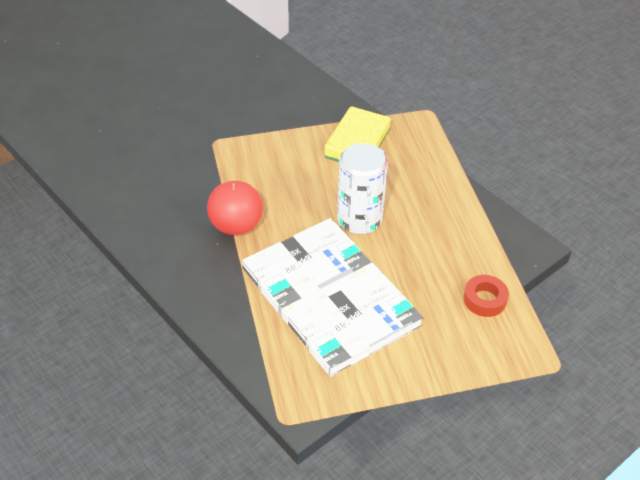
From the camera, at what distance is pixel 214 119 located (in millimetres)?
1487

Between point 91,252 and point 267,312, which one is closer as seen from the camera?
point 267,312

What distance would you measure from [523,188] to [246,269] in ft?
5.14

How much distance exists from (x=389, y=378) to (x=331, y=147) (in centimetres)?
41.5

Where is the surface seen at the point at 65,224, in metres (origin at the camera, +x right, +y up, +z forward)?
(-0.703, 0.043, 2.521)

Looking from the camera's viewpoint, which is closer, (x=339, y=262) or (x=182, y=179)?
(x=339, y=262)

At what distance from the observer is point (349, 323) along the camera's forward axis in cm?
118.5

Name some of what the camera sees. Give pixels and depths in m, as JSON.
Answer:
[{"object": "sponge", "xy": [357, 132], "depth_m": 1.432}]

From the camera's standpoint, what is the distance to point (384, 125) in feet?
4.74

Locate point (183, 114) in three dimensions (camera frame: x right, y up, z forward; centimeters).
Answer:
(-22.4, 20.6, 149.4)

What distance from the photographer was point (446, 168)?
1416 millimetres

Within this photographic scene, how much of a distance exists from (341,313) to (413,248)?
0.17m

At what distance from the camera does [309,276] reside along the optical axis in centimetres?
123.8

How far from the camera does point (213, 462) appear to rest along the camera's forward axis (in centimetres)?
203.3

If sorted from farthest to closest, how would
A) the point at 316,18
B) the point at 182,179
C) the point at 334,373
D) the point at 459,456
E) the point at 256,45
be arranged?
the point at 316,18 > the point at 459,456 > the point at 256,45 > the point at 182,179 > the point at 334,373

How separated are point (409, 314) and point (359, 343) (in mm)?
82

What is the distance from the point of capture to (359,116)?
4.787 feet

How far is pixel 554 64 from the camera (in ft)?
10.04
